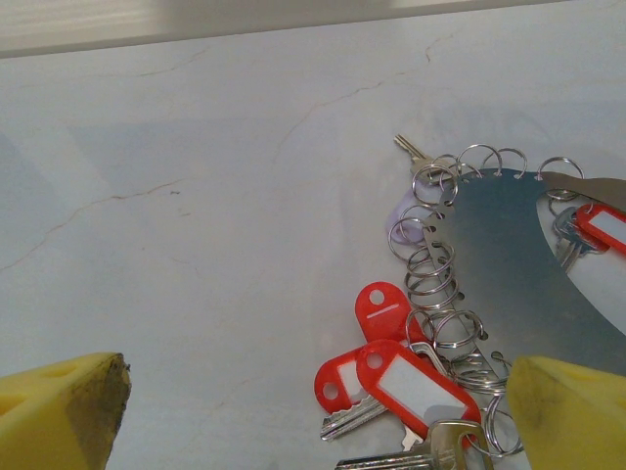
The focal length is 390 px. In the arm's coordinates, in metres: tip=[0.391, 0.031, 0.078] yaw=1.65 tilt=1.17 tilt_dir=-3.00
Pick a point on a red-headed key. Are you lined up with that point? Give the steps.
Red-headed key: at (337, 387)
Where the gripper would land if lowered vertically: (340, 436)
Gap right in the image ≈ 0.000 m
Gap up in the image ≈ 0.015 m
Image right, in the arm's axes = (cos(yaw), sin(yaw)) = (cos(1.65), sin(1.65)) = (-0.079, 0.997)
Image up, in the arm's axes = (-sin(yaw), cos(yaw)) = (-0.997, -0.079)
Move = gap right * image right + gap up * image up = 0.000 * (-0.079, 0.997) + 0.015 * (-0.997, -0.079) = (-0.015, -0.001) m
New position = tip + move = (0.391, 0.031) + (-0.015, -0.001) = (0.376, 0.030) m
Length of the move = sqrt((-0.015)^2 + (-0.001)^2) = 0.015 m
Lined up (within 0.02 m)? 0.015 < 0.02, so yes
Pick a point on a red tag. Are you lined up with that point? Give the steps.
Red tag: at (423, 397)
Where the gripper would land if lowered vertically: (340, 436)
Gap right in the image ≈ 0.031 m
Gap up in the image ≈ 0.010 m
Image right, in the arm's axes = (cos(yaw), sin(yaw)) = (cos(1.65), sin(1.65)) = (-0.079, 0.997)
Image up, in the arm's axes = (-sin(yaw), cos(yaw)) = (-0.997, -0.079)
Move = gap right * image right + gap up * image up = 0.031 * (-0.079, 0.997) + 0.010 * (-0.997, -0.079) = (-0.012, 0.030) m
New position = tip + move = (0.391, 0.031) + (-0.012, 0.030) = (0.379, 0.061) m
Length of the move = sqrt((-0.012)^2 + 0.030^2) = 0.032 m
Lined up (within 0.02 m)? 0.032 >= 0.02, so no
